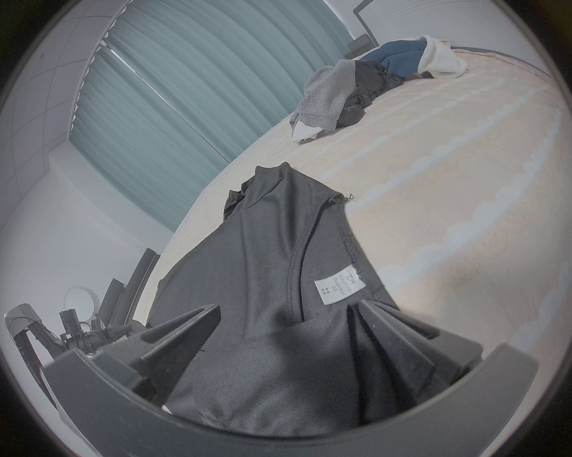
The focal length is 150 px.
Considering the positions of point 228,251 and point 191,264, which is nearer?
point 228,251

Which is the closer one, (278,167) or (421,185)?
(421,185)

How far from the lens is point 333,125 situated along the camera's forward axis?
249 millimetres

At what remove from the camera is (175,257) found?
50.5 cm

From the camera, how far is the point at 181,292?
26.9 cm

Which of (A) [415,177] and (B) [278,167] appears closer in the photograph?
(A) [415,177]

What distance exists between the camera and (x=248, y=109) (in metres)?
1.18

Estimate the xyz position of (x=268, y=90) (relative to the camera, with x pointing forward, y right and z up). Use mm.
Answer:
(1079, -151, 1217)

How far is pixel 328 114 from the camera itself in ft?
0.77

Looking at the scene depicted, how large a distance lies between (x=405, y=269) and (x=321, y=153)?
0.23 metres

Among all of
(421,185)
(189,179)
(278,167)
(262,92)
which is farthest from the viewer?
(189,179)

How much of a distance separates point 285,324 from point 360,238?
0.09 metres

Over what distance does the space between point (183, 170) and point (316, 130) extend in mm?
1890

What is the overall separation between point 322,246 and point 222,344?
138mm

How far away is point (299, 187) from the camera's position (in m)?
0.20

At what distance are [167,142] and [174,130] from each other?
18.3 centimetres

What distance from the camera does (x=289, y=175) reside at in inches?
8.76

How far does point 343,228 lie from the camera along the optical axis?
0.13 metres

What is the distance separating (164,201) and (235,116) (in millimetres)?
1610

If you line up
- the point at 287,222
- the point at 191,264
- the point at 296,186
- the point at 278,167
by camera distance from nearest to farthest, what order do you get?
the point at 287,222 < the point at 296,186 < the point at 278,167 < the point at 191,264

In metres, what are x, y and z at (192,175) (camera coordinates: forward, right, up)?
(1.626, -1.127, 0.632)

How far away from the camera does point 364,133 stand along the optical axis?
0.669ft

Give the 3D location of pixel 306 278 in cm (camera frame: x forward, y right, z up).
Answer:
(12.4, 1.7, -4.2)
